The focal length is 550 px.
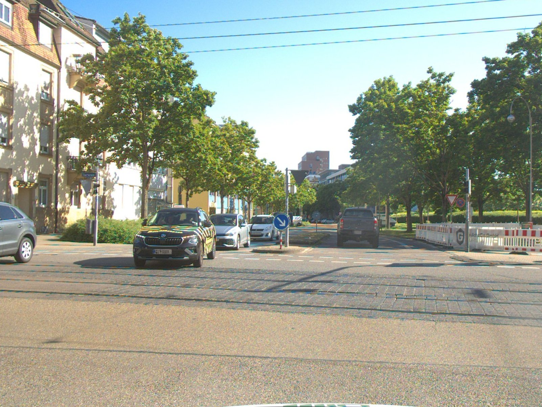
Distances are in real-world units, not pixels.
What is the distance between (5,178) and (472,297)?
31257 millimetres

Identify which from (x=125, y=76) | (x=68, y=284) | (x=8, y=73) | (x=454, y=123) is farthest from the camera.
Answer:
(x=454, y=123)

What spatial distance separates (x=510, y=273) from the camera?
13.4 meters

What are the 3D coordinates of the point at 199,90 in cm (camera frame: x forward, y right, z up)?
(3554, -458, 693)

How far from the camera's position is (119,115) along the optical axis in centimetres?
3912

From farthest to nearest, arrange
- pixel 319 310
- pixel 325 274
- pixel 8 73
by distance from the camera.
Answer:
pixel 8 73, pixel 325 274, pixel 319 310

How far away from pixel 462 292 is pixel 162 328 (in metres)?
5.59

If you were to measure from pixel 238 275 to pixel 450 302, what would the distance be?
5.16 meters

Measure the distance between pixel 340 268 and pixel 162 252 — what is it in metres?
4.70

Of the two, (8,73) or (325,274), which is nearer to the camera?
(325,274)

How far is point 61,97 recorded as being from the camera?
38.9 meters

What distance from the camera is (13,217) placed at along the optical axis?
15.3 meters

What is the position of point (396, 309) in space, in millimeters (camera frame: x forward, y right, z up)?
(8038, 1861, -1492)

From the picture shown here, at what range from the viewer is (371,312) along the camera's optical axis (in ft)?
25.0

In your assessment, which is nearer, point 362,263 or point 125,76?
point 362,263

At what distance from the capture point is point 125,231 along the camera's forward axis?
29341 millimetres

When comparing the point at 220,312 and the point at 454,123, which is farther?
the point at 454,123

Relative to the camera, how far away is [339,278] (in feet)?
38.8

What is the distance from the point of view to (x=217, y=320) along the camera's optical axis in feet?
23.6

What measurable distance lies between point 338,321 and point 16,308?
15.5ft

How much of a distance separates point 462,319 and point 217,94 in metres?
33.1

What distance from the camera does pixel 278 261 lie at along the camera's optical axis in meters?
16.8

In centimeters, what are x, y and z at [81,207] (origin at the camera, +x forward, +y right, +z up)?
(4184, -1422, -31)
